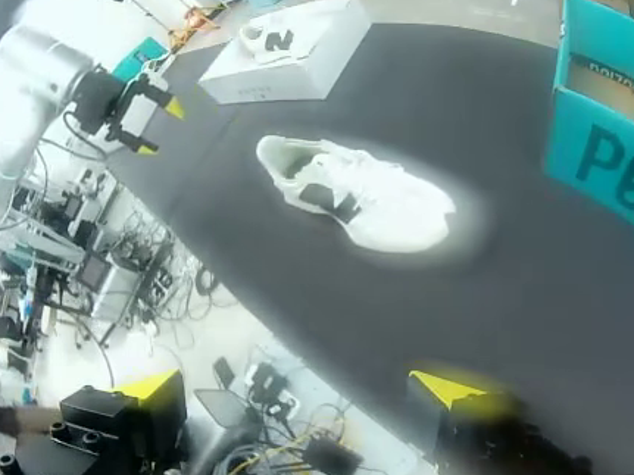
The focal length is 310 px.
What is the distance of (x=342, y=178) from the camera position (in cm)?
37.8

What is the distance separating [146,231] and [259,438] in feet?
5.514

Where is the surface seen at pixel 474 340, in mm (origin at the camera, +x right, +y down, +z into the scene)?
(186, 116, 315)

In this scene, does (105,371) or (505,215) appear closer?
(505,215)

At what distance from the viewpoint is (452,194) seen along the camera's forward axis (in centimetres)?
39.6

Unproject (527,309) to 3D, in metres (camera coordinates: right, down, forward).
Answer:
(0.249, 0.078, 0.297)

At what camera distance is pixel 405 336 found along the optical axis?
14.07 inches

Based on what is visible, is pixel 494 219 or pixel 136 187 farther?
pixel 136 187

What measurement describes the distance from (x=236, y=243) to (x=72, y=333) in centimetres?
325.1

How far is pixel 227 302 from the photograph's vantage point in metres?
1.525

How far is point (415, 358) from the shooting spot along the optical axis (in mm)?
341

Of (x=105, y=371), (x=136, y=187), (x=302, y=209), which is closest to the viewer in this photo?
(x=302, y=209)

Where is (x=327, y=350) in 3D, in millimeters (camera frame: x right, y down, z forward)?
(15, 151, 398)

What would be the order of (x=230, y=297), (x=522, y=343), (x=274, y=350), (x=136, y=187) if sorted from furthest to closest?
(x=230, y=297)
(x=274, y=350)
(x=136, y=187)
(x=522, y=343)

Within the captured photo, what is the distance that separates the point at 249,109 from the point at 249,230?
34.9 centimetres

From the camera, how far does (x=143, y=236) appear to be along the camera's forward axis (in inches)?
80.49

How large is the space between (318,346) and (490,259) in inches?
10.03

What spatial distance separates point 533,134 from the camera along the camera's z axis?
36.4 cm

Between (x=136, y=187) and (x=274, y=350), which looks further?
(x=274, y=350)

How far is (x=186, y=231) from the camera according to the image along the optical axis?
64.7 centimetres

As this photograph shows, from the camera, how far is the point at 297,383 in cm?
106.7

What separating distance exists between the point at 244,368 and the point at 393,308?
3.355ft

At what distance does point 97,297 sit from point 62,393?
2051mm
